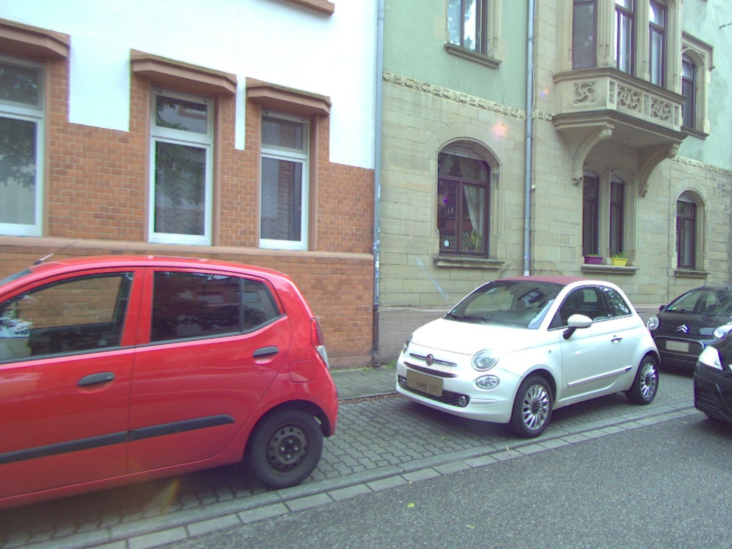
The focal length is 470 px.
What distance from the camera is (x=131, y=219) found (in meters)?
5.74

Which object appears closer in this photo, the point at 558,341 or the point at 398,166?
the point at 558,341

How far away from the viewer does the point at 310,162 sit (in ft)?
22.9

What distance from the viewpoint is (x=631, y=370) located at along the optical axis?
18.6 ft

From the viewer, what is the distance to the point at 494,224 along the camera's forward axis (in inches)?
354

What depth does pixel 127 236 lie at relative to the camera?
5.67m

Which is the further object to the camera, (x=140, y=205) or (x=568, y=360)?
(x=140, y=205)

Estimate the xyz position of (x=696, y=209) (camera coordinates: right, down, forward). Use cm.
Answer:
(923, -175, 1300)

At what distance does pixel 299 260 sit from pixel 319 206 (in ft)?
2.90

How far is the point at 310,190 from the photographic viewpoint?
274 inches

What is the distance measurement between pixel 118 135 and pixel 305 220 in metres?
2.66

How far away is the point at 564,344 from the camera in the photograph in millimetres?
4722

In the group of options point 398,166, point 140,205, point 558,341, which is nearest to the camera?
point 558,341

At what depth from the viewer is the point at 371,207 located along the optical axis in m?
7.39

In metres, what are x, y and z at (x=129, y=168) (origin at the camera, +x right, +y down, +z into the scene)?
(-2.87, -1.24, 5.69)

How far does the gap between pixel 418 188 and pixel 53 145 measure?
5169mm

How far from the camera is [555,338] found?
15.3 ft

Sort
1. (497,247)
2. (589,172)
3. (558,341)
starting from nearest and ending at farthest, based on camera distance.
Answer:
(558,341)
(497,247)
(589,172)

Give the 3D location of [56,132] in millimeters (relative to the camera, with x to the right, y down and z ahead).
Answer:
(-3517, -1549, 5347)

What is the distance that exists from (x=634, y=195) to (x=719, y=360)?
7110 mm

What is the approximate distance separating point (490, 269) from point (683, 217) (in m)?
8.22

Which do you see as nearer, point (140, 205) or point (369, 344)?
point (140, 205)

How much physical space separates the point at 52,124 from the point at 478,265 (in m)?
6.74
